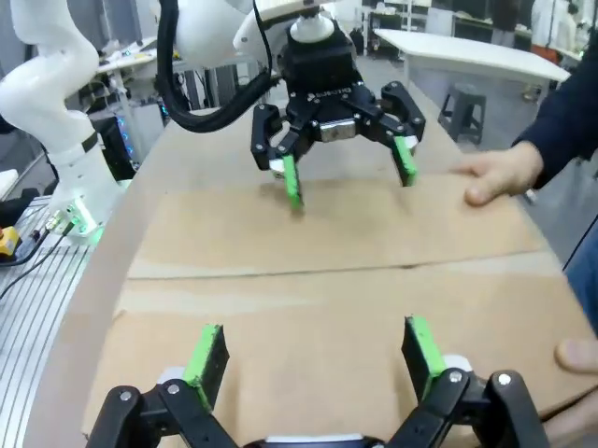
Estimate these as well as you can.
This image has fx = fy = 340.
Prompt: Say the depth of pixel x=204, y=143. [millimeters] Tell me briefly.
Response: Close to 616 mm.

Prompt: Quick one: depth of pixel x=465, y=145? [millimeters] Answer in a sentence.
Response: Its depth is about 2243 mm.

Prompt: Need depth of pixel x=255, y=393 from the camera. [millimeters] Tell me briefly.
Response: Looks like 171 mm.

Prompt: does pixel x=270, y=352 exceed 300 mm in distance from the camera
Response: no

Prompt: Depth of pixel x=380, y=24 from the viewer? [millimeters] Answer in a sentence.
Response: It's 3885 mm away.

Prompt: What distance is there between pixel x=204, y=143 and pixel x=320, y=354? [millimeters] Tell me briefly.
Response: roughly 531 mm

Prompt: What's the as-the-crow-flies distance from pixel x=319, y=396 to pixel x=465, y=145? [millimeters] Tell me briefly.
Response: Around 2496 mm.

